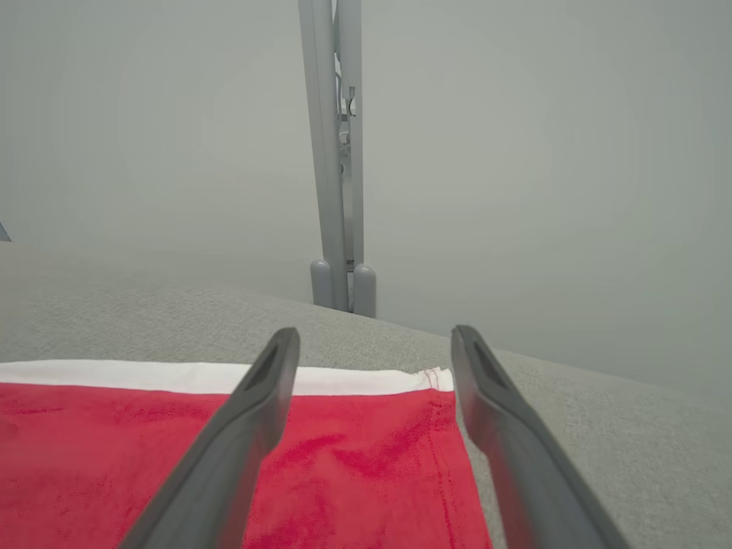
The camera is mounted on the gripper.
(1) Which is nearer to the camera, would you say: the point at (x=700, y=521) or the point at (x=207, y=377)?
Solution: point at (x=700, y=521)
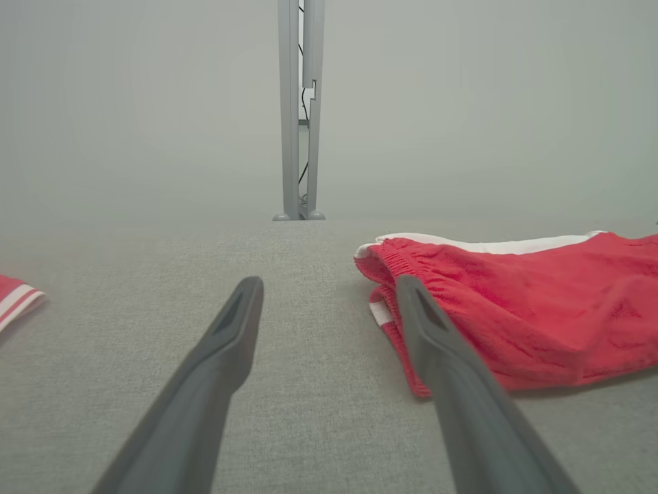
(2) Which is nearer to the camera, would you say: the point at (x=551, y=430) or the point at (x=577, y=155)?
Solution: point at (x=551, y=430)
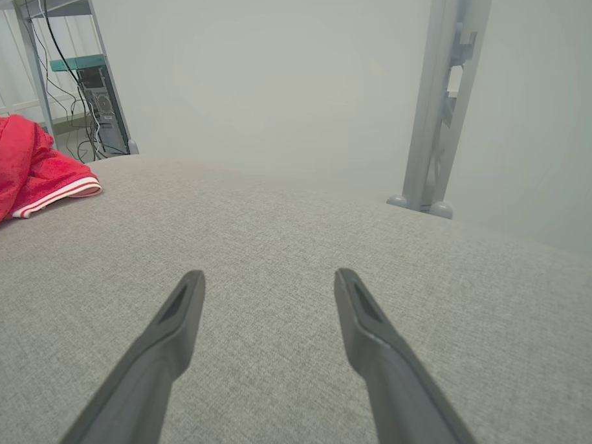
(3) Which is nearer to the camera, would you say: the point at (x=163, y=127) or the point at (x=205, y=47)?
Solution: point at (x=205, y=47)
